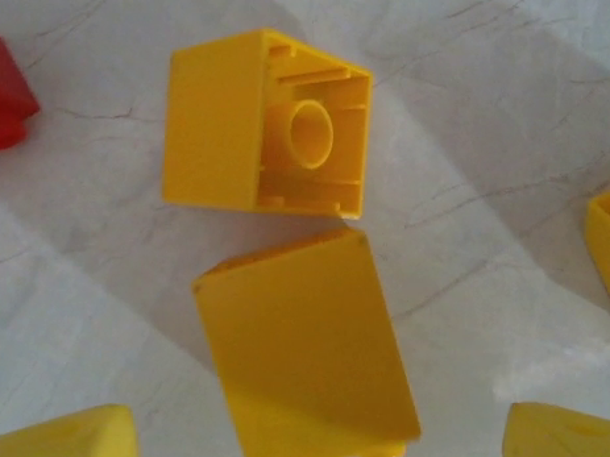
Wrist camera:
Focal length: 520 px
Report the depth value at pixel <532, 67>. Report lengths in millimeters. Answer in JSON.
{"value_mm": 118}
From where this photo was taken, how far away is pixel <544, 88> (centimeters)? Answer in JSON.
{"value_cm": 11.8}
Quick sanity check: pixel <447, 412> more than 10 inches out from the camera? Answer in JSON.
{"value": false}
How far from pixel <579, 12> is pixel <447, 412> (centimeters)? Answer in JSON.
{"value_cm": 9.8}
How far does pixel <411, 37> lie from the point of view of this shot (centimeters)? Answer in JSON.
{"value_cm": 11.8}
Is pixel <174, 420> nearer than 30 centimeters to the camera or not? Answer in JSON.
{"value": true}
